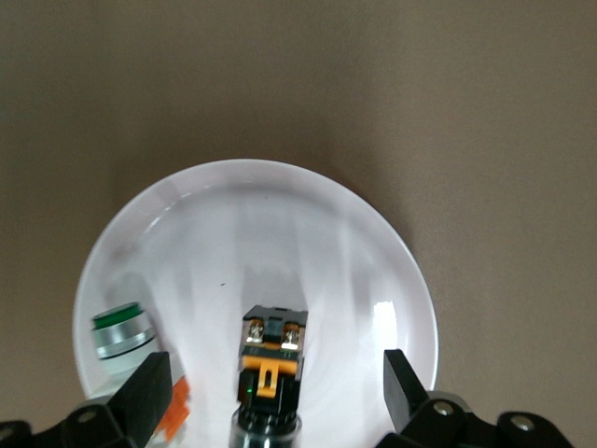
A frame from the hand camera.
[request] distance from camera to the pale pink plate at (x=280, y=215)? No need to be exact. Write numbers in words.
[reply] one hundred eighty-two millimetres
[request] I'd like to know the distance between the orange switch at (x=271, y=366) and the pale pink plate at (x=280, y=215). No need to be exact. Write numbers in words.
[reply] seventy-one millimetres
[request] How distant is pixel (x=561, y=334) from pixel (x=414, y=333)? No need to be exact. Write numbers in words.
[reply] seventy-seven millimetres
[request] Can you tell how far the orange switch at (x=271, y=366) is from the camera? No need to be exact. Write numbers in words.
[reply] one hundred fifty-eight millimetres
[request] Give the depth of pixel (x=399, y=21) relative to the camera. No need to be exact. Write numbers in words.
[reply] one hundred seventy-seven millimetres
